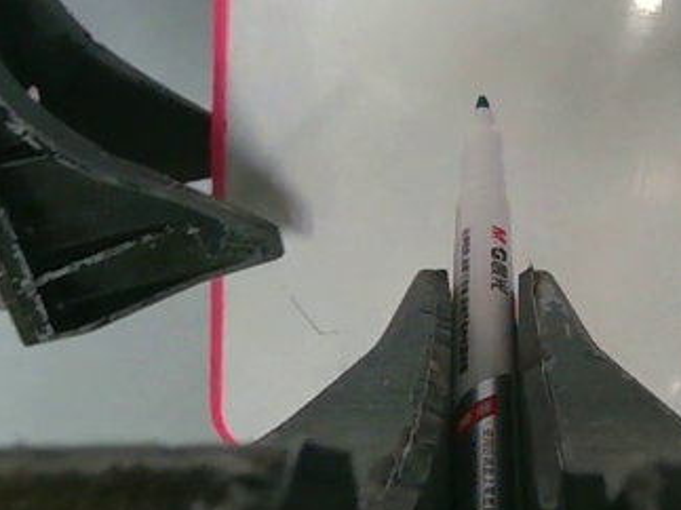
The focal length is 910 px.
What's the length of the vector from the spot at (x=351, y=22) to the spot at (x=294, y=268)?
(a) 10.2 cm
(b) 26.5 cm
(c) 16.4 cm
a
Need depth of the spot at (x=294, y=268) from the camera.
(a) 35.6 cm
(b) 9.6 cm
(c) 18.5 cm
a
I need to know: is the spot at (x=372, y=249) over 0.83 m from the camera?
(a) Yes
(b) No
b
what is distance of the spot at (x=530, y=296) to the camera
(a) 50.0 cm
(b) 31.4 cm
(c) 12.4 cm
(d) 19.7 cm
c
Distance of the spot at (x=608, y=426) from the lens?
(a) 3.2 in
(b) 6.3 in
a
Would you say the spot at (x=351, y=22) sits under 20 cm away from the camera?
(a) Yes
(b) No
b
